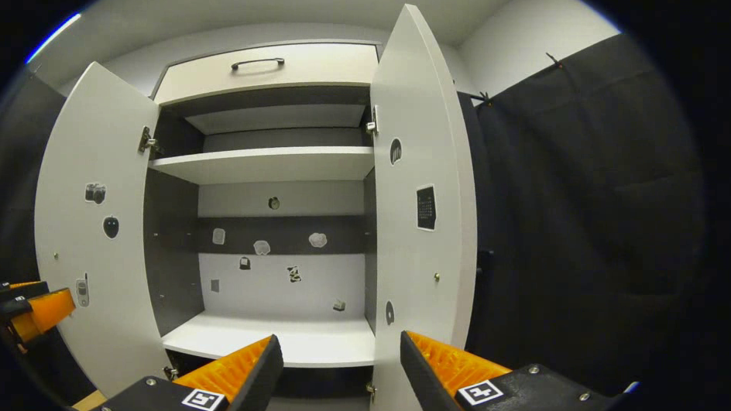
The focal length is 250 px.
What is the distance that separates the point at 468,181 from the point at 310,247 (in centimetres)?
51.2

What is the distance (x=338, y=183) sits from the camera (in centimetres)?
63.5

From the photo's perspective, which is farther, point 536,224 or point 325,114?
point 536,224

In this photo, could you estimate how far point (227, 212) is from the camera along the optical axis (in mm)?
576

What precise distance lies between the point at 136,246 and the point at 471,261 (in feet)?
1.68

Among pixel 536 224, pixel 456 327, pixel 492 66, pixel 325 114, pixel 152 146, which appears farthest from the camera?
pixel 492 66

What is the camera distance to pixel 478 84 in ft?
4.85

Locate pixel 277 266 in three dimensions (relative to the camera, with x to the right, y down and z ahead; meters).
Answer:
(-0.222, 0.177, 0.585)

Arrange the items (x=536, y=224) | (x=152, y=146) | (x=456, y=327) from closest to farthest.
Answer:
1. (x=456, y=327)
2. (x=152, y=146)
3. (x=536, y=224)

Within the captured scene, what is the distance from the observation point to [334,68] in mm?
416

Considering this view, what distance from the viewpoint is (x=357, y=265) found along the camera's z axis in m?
0.62

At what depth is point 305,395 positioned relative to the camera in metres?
0.43

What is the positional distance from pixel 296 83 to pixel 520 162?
872 mm

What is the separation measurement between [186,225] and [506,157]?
3.807 feet

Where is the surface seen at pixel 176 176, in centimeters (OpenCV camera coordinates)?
(-42.8, -8.6, 44.3)

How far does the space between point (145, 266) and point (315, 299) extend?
1.397ft

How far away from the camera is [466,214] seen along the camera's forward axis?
0.16m

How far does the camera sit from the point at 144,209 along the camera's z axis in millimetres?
335

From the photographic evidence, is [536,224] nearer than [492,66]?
Yes

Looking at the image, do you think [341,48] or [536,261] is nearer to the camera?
[341,48]

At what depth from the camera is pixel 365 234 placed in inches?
24.36

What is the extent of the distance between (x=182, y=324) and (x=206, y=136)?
581 mm

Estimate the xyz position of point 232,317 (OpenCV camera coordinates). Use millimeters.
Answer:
(-340, 332, 515)
